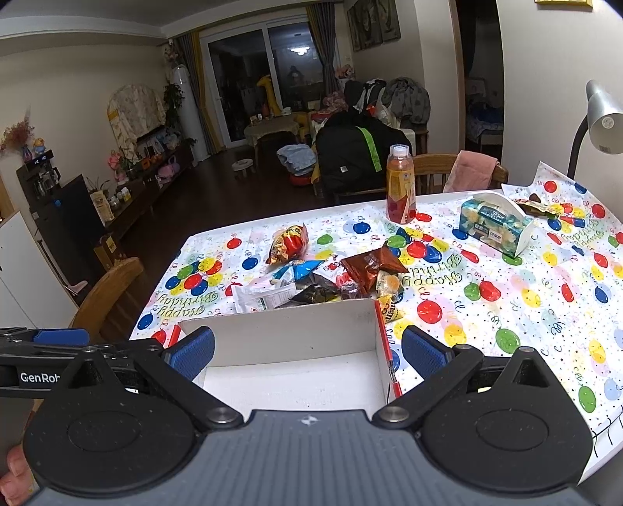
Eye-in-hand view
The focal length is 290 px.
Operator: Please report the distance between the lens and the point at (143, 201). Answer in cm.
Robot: I'd say 282.6 cm.
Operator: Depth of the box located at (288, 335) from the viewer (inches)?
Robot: 15.6 in or so.
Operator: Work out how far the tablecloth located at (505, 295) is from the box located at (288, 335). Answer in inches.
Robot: It's about 15.2 in.
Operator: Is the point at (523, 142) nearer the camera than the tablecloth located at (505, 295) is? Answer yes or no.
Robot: no
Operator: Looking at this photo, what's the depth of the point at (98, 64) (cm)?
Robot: Depth: 215.9 cm.
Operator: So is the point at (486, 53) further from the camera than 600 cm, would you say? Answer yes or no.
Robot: no
